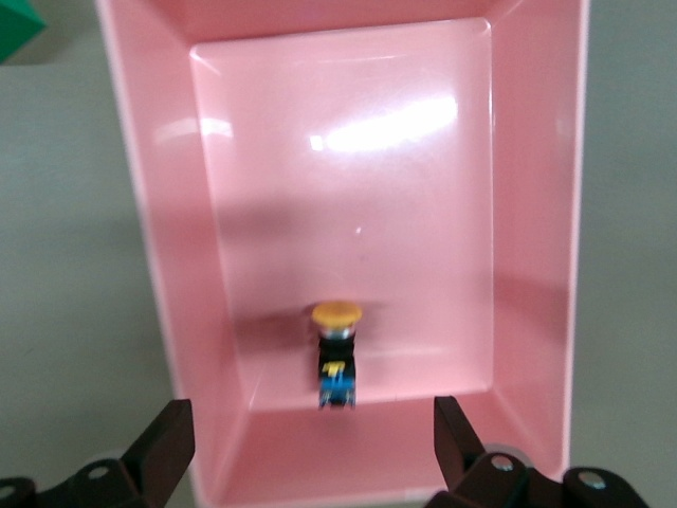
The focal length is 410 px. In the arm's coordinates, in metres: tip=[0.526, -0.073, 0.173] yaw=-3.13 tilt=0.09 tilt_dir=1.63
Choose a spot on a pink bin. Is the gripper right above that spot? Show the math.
Pink bin: pixel (370, 152)
Where the gripper would land: (324, 283)
Offset right in the picture ≈ 0.037 m
Offset up in the picture ≈ 0.104 m
Picture right, in the arm's axes = (cos(yaw), sin(yaw)) = (cos(-3.13), sin(-3.13)) = (-1.000, -0.012)
Picture up, in the arm's axes = (-sin(yaw), cos(yaw)) = (0.012, -1.000)
Move = offset right × picture right + offset up × picture up = 0.037 × (-1.000, -0.012) + 0.104 × (0.012, -1.000) = (-0.036, -0.104) m
New position = tip + move = (0.526, -0.073) + (-0.036, -0.104) = (0.490, -0.177) m
Length of the move = √((-0.036)² + (-0.104)²) = 0.110 m
Lined up (within 0.02 m)? 0.110 ≥ 0.02, so no
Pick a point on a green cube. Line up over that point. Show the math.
Green cube: pixel (19, 21)
Where the gripper would land: (324, 283)
Offset right in the picture ≈ -0.198 m
Offset up in the picture ≈ 0.190 m
Picture right, in the arm's axes = (cos(yaw), sin(yaw)) = (cos(-3.13), sin(-3.13)) = (-1.000, -0.012)
Picture up, in the arm's axes = (-sin(yaw), cos(yaw)) = (0.012, -1.000)
Move = offset right × picture right + offset up × picture up = -0.198 × (-1.000, -0.012) + 0.190 × (0.012, -1.000) = (0.200, -0.188) m
New position = tip + move = (0.526, -0.073) + (0.200, -0.188) = (0.726, -0.261) m
Length of the move = √(0.200² + (-0.188)²) = 0.274 m
Lined up before moving (within 0.02 m)? 0.274 ≥ 0.02, so no
